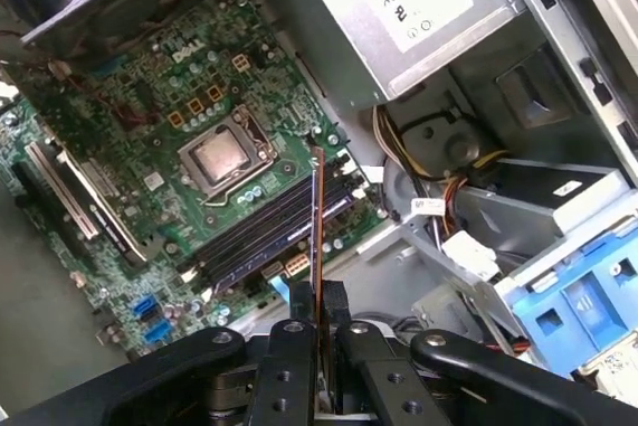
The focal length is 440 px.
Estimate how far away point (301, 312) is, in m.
0.141
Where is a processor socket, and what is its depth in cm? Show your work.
Position in the image: (234, 149)
Edges: (192, 178), (262, 130)
Apparent size = sqrt((262 - 192)^2 + (178 - 130)^2) = 85 px
Physical size: about 6.7 cm
Depth = focal length * physical size / apparent size = 440 * 6.7 / 85 = 34.7 cm
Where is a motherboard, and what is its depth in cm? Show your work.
Position in the image: (160, 168)
Edges: (48, 243), (303, 76)
Apparent size = sqrt((303 - 48)^2 + (243 - 76)^2) = 305 px
Physical size: about 24.7 cm
Depth = focal length * physical size / apparent size = 440 * 24.7 / 305 = 35.6 cm
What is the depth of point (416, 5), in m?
0.212
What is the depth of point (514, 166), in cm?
30.4
